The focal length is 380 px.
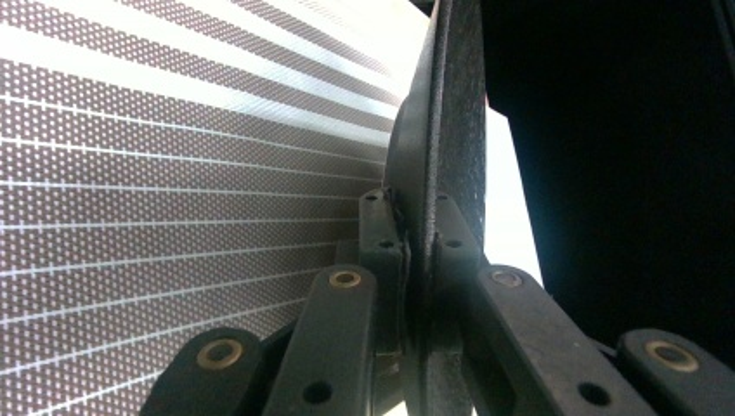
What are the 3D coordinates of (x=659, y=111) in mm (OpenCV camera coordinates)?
(736, -244, 941)

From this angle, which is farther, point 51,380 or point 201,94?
point 201,94

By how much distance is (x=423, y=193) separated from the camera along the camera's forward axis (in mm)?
88

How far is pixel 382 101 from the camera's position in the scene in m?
0.273

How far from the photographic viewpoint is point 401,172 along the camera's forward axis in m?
0.109

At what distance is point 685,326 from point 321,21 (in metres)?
1.118

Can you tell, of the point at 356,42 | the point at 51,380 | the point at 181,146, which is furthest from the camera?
the point at 356,42

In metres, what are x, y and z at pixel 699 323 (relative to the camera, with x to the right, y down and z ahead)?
(0.791, 0.274, 0.891)

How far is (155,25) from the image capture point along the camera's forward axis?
15.0cm

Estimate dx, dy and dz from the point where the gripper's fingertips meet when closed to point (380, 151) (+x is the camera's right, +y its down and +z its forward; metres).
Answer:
(-0.001, -0.046, 0.144)

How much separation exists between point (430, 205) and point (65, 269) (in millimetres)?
109

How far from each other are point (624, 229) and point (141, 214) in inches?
44.73

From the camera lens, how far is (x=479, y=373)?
0.231 ft

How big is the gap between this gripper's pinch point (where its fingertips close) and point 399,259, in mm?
32

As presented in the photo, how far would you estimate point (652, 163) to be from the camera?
3.111ft

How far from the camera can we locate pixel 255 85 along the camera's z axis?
0.184 meters

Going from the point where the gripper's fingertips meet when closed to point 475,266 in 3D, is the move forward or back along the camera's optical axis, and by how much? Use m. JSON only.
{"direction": "back", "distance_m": 0.035}

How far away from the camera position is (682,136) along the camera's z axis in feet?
2.997

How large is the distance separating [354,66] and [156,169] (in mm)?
157

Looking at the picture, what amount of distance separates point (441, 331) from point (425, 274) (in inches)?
0.52

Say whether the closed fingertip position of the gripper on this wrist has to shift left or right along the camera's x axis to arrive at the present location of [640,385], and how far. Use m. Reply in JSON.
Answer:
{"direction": "right", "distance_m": 0.030}

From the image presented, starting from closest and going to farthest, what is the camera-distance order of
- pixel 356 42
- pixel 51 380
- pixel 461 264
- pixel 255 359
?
pixel 255 359
pixel 461 264
pixel 51 380
pixel 356 42

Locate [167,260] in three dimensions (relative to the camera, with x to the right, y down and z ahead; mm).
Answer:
(-72, 19, 135)

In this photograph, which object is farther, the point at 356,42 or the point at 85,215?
the point at 356,42

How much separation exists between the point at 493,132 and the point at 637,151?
0.738 meters

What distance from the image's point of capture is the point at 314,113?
0.213 metres

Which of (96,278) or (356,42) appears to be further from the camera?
(356,42)
